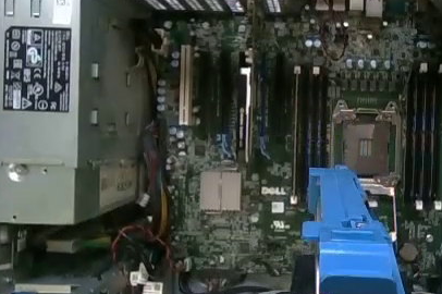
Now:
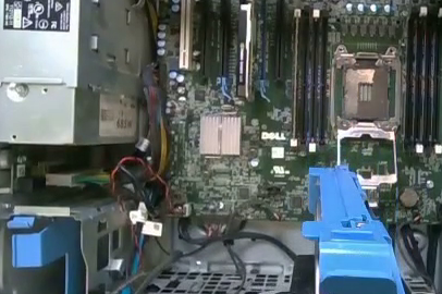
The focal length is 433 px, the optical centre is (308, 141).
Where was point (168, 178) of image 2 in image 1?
[168, 234]
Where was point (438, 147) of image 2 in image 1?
[437, 203]
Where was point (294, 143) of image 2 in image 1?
[294, 200]
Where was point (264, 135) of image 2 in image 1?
[264, 190]
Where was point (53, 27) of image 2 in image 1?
[53, 108]
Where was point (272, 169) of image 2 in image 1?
[272, 223]
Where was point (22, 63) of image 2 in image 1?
[22, 144]
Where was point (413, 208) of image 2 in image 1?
[412, 262]
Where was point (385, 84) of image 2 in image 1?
[385, 139]
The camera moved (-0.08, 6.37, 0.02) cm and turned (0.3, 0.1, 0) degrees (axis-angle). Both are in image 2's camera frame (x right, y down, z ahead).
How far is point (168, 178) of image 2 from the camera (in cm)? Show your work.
In image 1: (168, 234)
Lens distortion: small
Corrected for the turn = (168, 234) rotated by (-0.3, -0.1, 0) degrees = (167, 236)
Disparity in y = 236 - 178 = 58 px
Pixels from centre = 236 - 141 = 95 px
Depth = (focal length * move down - pixels from centre * move ahead) / disparity = (433 * 6.37 - 95 * 0.02) / 58 = (2758.21 - 1.9) / 58 = 2756.31 / 58 = 47.5 cm
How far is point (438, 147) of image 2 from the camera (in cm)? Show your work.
In image 1: (437, 203)
Lens distortion: small
Corrected for the turn = (437, 203) rotated by (-0.3, -0.1, 0) degrees = (436, 205)
Disparity in y = 205 - 147 = 58 px
Pixels from centre = 205 - 141 = 64 px
Depth = (focal length * move down - pixels from centre * move ahead) / disparity = (433 * 6.37 - 64 * 0.02) / 58 = (2758.21 - 1.28) / 58 = 2756.93 / 58 = 47.5 cm
